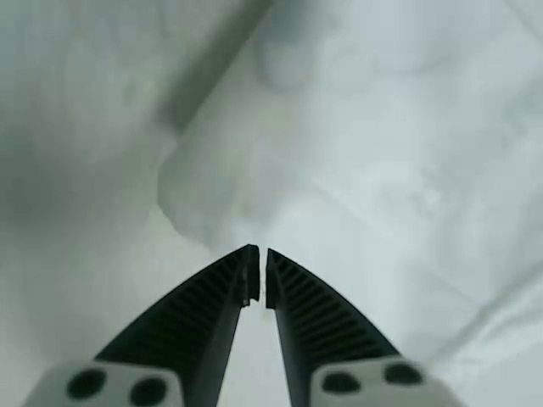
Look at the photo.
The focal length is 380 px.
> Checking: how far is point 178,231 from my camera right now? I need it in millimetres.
Approximately 180 millimetres.
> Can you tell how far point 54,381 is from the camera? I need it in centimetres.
Approximately 7.2 centimetres.
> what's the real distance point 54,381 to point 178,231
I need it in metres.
Approximately 0.110 metres.
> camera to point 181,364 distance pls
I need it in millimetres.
Approximately 81 millimetres.
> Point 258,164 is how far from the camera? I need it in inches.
Approximately 6.6 inches.
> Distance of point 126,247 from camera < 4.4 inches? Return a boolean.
False
